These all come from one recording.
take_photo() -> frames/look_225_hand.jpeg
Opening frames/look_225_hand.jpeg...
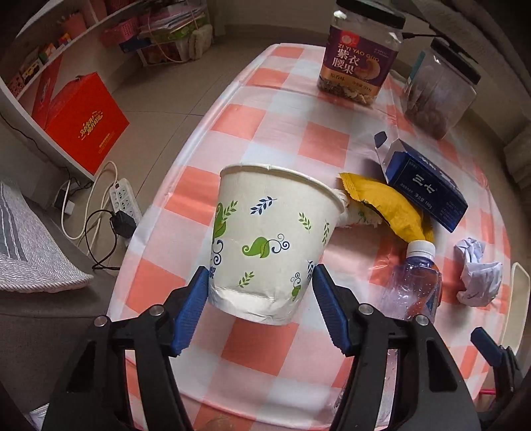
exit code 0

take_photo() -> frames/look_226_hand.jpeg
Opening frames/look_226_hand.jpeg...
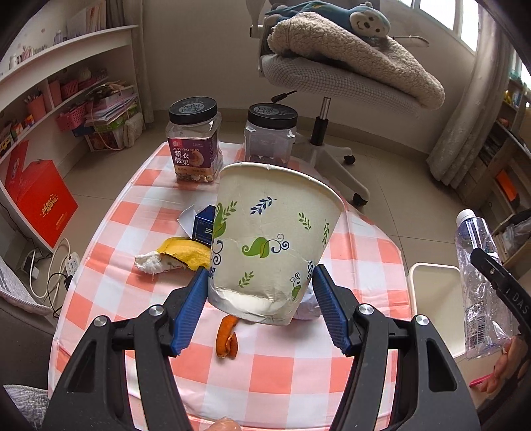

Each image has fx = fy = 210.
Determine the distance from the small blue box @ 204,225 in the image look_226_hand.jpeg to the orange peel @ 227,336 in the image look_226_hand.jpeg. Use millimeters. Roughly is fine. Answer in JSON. {"result_mm": 164}
